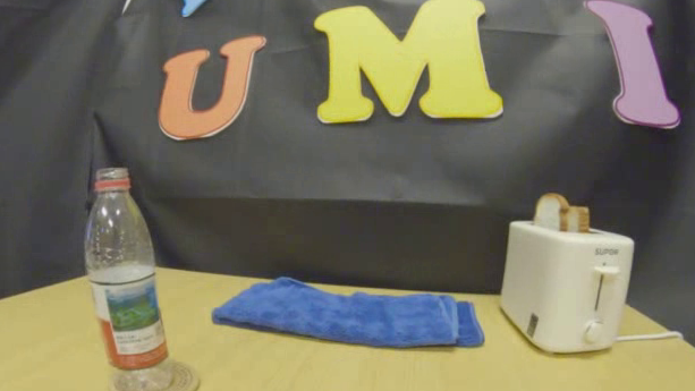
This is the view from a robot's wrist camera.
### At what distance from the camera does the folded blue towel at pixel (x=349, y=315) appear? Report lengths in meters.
approximately 0.504m

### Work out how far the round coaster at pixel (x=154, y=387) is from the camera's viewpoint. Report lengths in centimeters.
approximately 26.7cm

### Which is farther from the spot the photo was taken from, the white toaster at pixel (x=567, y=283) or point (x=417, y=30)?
point (x=417, y=30)

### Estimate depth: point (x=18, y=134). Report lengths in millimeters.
approximately 787mm

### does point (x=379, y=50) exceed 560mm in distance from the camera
yes

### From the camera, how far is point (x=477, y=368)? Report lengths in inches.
approximately 14.1in

